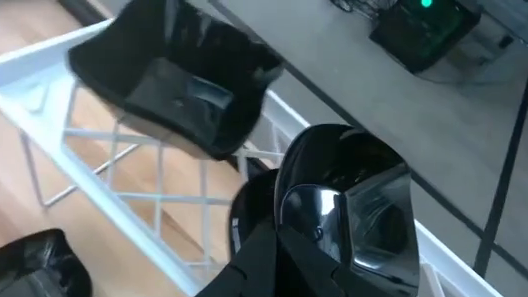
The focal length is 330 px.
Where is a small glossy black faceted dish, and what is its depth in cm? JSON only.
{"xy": [170, 64], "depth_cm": 19.9}
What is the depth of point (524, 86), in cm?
244.7
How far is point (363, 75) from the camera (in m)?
1.755
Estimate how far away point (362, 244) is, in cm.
13.1
